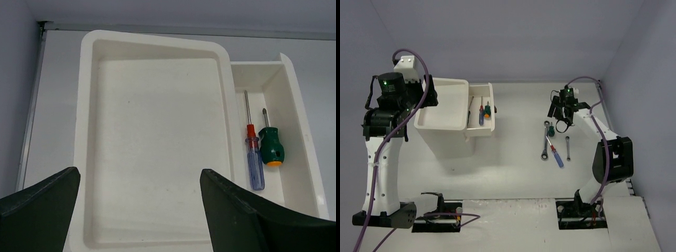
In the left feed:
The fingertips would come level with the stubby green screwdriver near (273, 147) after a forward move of 0.142 m.
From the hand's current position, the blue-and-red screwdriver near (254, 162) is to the right.
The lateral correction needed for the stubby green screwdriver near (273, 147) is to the right.
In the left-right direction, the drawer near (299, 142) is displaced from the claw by 0.212 m right.
